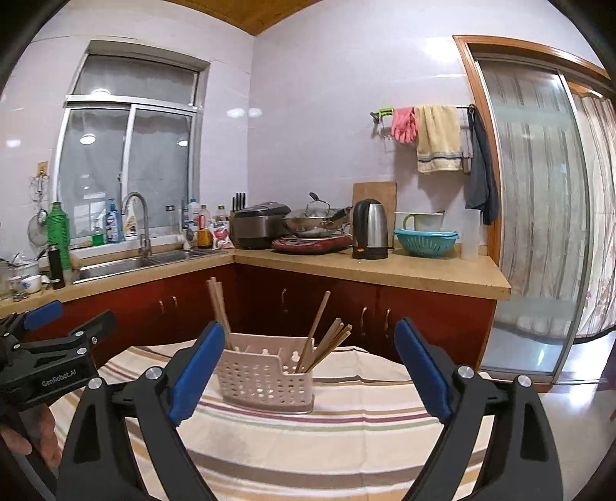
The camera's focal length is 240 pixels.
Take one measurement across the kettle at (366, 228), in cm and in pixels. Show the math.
Physical span ≈ 14.0 cm
Opposite edges: (352, 228), (387, 228)
Span in the image = 387 − 352 = 35 px
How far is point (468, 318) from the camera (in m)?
0.56
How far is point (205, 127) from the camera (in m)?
1.46
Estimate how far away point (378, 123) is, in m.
1.15
